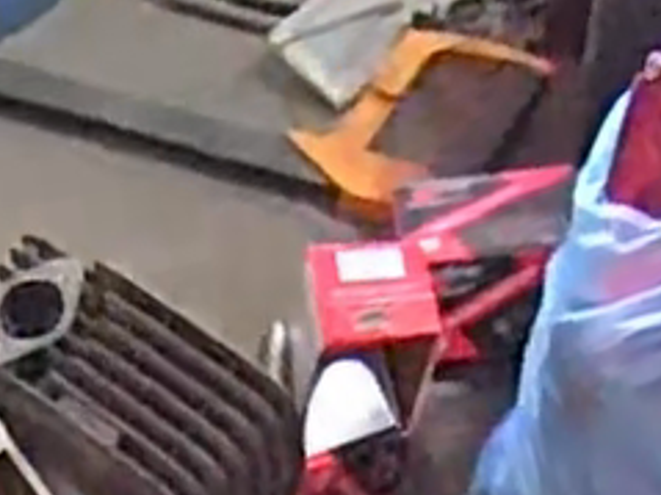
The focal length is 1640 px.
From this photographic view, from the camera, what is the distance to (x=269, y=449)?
2.228 ft

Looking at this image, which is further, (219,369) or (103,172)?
(103,172)

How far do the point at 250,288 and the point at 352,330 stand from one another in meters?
0.127

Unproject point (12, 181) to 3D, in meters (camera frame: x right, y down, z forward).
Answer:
(-0.166, -0.035, 0.849)

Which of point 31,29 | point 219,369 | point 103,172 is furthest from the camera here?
point 31,29

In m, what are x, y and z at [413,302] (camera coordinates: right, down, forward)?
(0.038, 0.026, 0.770)

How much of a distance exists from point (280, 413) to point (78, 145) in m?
0.278

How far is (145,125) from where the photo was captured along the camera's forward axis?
928mm

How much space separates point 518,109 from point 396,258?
0.229 meters

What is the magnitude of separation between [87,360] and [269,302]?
0.645 ft

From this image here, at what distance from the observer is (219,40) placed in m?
0.985

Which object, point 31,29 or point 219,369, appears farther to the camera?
point 31,29

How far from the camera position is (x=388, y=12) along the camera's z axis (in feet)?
3.254

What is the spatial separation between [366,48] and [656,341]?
19.66 inches

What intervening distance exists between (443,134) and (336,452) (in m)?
0.289

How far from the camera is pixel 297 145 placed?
919 millimetres

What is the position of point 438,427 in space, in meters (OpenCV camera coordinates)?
(0.053, 0.088, 0.816)

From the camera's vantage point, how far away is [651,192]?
0.614 m

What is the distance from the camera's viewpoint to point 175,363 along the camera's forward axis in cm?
67.6

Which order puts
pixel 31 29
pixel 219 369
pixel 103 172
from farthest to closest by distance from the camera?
pixel 31 29 > pixel 103 172 > pixel 219 369

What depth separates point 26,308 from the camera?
706mm

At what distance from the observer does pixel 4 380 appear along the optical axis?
0.676m
